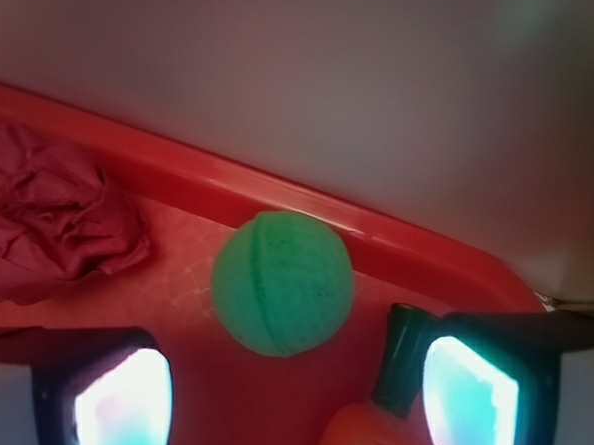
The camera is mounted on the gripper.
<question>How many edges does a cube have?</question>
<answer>Twelve</answer>
<question>Distance from camera to pixel [275, 192] minus distance to pixel [79, 258]: what is it?</question>
<answer>2.3 cm</answer>
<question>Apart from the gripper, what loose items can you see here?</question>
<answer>Green ball, crumpled dark red material, dark green cylinder, part of an orange object</answer>
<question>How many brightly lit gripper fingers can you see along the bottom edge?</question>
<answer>Two</answer>
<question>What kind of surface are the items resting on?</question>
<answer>A red surface with a raised rim, like a tray</answer>
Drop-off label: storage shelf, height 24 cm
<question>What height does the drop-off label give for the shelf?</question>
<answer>24 cm</answer>
<question>Distance, the spot at [48, 219] to the green ball at [283, 283]?</question>
<answer>7.1 cm</answer>
<question>Find the real distance, not the image one, between pixel [303, 259] and pixel [275, 192].</question>
<answer>3.6 cm</answer>
<question>How far into the scene is the green ball at [283, 283], counting from the camera?</question>
<answer>8.2 cm</answer>
